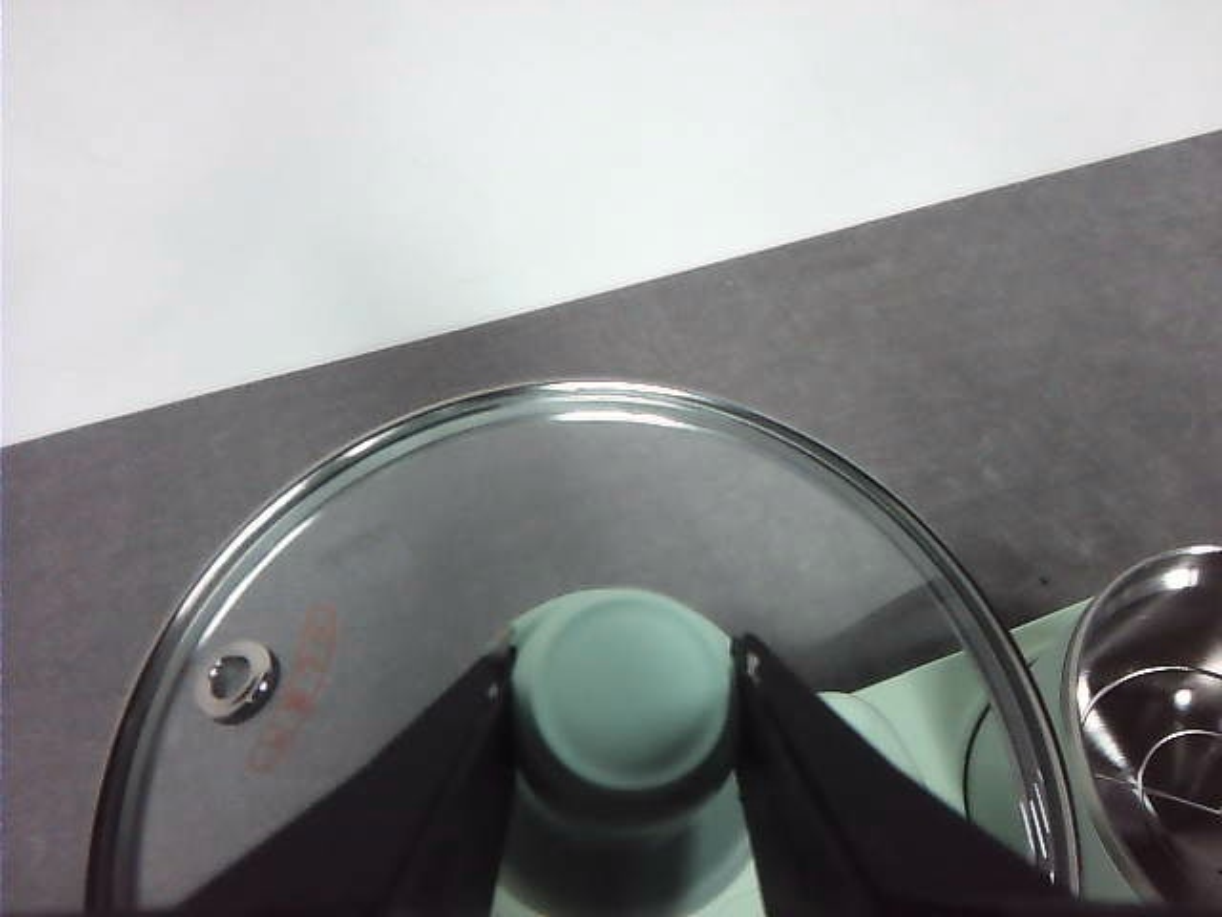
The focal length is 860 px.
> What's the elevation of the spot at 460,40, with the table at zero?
18.2 centimeters.
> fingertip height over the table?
28.9 centimeters.
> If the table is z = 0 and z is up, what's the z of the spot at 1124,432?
0.0 centimeters.
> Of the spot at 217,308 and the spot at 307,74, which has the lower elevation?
The spot at 217,308.
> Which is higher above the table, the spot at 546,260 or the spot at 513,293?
The spot at 546,260.
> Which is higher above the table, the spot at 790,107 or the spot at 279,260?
The spot at 790,107.
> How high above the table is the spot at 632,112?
12.7 centimeters.
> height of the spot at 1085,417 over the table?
0.0 centimeters.
